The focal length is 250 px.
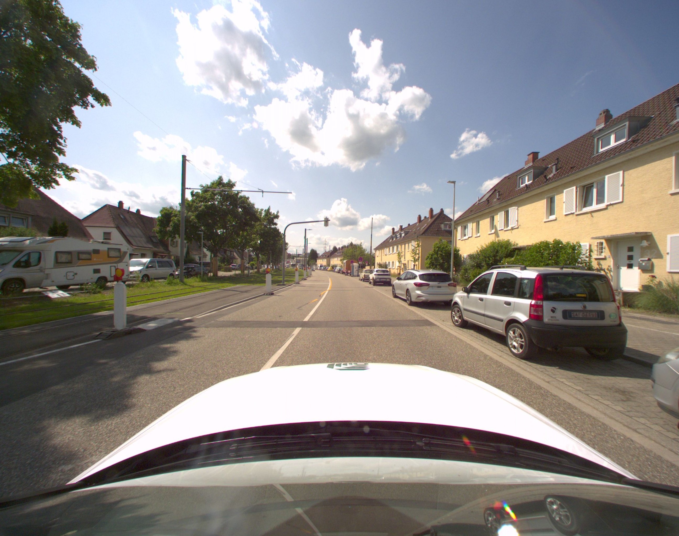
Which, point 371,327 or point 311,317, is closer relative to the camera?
point 371,327

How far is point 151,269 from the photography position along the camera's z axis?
1987 centimetres

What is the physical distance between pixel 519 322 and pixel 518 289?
0.87 m

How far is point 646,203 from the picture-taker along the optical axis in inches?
390

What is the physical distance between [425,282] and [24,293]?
16.3 metres

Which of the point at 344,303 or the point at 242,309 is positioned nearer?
the point at 242,309

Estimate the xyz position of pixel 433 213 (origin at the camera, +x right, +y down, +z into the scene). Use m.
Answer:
(14.44, -8.41, 40.96)

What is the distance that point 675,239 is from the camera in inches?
354

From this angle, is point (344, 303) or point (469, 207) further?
point (469, 207)

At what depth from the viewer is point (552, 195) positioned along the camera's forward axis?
14.6 meters

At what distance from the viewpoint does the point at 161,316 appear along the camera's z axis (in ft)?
26.7

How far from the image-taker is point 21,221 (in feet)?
76.4

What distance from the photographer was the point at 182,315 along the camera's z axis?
319 inches

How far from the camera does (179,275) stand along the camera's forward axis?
19685 mm

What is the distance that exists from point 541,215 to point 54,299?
24.8 metres

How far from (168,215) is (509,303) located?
3204 centimetres

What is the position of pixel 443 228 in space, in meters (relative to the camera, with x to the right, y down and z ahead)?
(14.72, -5.60, 37.68)

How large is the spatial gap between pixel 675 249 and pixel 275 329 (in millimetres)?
13866

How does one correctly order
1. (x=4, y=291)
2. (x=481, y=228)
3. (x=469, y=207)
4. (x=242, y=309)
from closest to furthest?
(x=242, y=309) → (x=4, y=291) → (x=481, y=228) → (x=469, y=207)

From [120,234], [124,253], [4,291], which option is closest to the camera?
[4,291]

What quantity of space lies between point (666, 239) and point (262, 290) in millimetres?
19137

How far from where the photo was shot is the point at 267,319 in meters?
7.63

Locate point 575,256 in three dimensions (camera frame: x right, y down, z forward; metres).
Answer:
(10.77, -0.46, 11.83)
